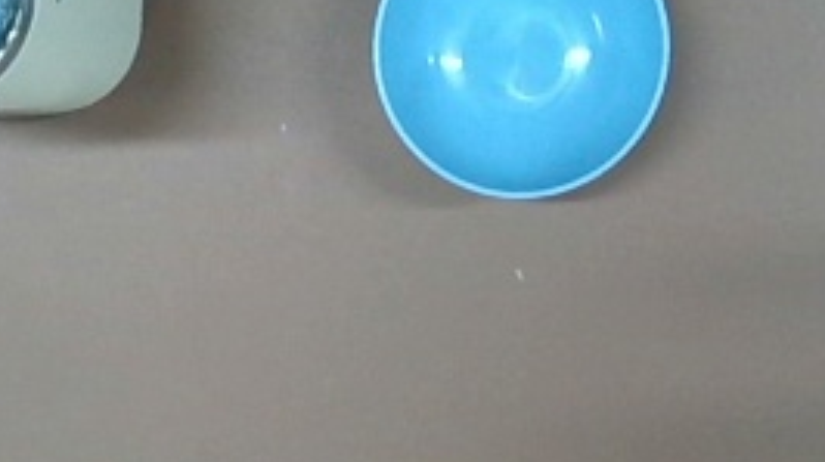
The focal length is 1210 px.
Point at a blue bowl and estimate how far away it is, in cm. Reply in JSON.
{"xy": [522, 35], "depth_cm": 58.0}
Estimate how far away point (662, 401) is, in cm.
61.6
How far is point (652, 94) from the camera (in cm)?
54.7
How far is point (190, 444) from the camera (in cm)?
62.4
